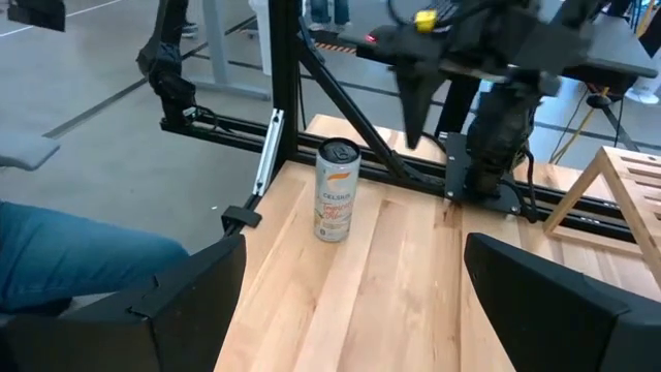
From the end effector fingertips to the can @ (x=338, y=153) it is 32 cm.
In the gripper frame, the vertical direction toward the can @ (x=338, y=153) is down.
